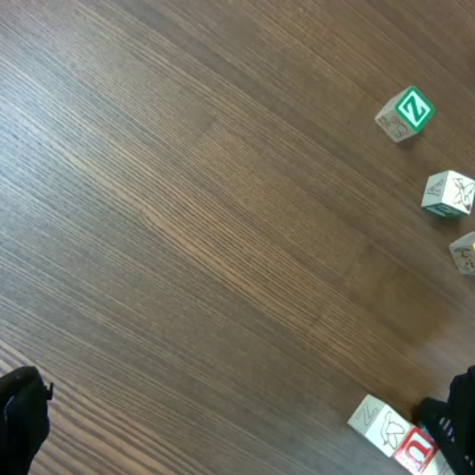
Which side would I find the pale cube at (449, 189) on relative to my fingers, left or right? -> Looks like right.
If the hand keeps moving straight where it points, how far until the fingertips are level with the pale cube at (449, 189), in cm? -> About 26.9 centimetres, forward only.
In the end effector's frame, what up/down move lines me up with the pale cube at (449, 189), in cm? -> Move 4.8 centimetres down.
